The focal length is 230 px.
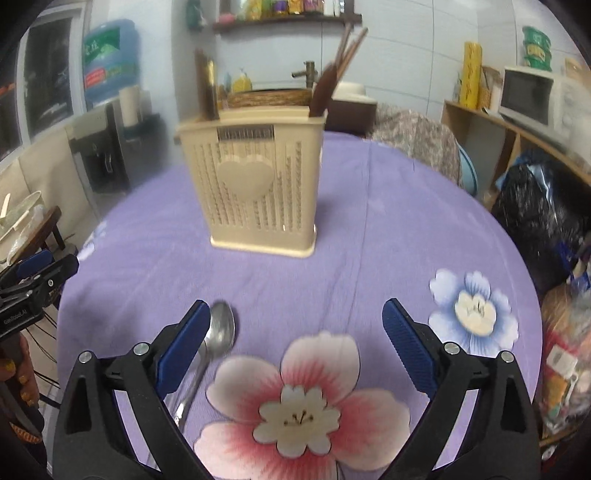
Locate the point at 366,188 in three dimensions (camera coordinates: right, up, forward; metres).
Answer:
(0.126, 0.088, 0.387)

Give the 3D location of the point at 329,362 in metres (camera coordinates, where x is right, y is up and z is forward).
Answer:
(0.028, -0.104, 0.170)

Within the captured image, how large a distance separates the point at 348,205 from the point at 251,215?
0.170 m

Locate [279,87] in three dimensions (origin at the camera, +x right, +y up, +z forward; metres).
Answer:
(-0.088, 0.813, 1.031)

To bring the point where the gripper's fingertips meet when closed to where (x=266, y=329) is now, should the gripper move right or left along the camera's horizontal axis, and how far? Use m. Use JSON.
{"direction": "left", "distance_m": 0.028}

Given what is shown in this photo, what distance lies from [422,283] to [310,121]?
20.7 cm

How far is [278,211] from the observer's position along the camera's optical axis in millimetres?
230

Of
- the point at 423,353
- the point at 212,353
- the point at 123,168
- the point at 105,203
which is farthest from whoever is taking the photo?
the point at 105,203

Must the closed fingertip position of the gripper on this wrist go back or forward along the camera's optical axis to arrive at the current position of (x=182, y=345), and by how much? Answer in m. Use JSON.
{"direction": "back", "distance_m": 0.054}

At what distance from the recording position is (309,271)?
248 millimetres

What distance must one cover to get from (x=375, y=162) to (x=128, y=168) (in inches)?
37.86

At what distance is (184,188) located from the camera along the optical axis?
403mm

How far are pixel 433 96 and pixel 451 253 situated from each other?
3.760 ft

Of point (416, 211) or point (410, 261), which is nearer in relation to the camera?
point (410, 261)

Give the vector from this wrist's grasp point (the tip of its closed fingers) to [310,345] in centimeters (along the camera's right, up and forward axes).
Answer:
(1.1, -5.7, 5.4)

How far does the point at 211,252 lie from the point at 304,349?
0.544ft

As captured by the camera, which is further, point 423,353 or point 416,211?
point 416,211

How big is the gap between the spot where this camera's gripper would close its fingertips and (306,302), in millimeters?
93

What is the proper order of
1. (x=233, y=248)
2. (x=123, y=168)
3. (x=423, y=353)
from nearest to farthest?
(x=423, y=353) < (x=233, y=248) < (x=123, y=168)

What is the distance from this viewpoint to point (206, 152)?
193 millimetres

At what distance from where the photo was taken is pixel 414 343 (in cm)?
7.4

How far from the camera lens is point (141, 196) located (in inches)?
15.39

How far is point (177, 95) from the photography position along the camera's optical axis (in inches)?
30.12

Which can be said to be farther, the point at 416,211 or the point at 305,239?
the point at 416,211

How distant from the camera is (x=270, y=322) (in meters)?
0.200

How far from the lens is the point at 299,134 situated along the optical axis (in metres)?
0.171

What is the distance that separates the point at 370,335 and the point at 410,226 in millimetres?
187
